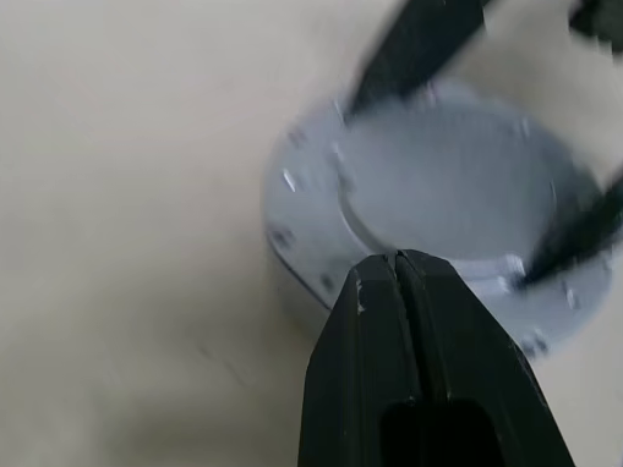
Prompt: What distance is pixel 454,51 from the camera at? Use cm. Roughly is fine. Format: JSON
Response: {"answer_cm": 14}

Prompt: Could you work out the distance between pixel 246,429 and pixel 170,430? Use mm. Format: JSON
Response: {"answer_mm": 19}

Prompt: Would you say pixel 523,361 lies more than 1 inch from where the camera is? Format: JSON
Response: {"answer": true}

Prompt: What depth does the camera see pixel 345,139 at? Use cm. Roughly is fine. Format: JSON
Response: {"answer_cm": 13}

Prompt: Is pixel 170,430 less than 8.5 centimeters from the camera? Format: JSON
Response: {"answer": false}

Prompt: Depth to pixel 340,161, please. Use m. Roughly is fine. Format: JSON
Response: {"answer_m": 0.13}

